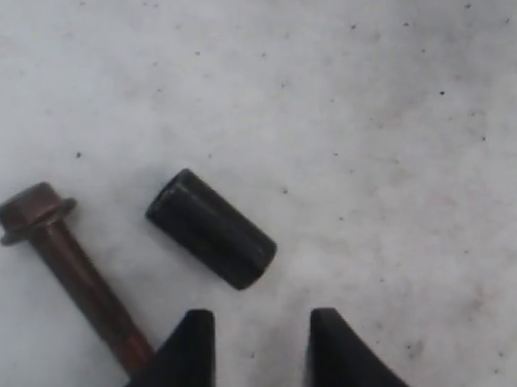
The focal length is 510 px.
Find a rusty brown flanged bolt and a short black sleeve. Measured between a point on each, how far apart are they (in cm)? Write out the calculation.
Rusty brown flanged bolt: at (72, 264), depth ≈ 13.5 cm
Short black sleeve: at (212, 228), depth ≈ 13.7 cm
Difference in the image plane ≈ 3.8 cm
Depth difference = 13.7 - 13.5 = 0.2 cm
Distance = sqrt(difference in the image plane^2 + depth difference^2) = sqrt(3.8^2 + 0.2^2) = 3.8 cm
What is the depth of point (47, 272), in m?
0.14
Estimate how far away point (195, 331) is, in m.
0.10
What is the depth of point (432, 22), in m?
0.15
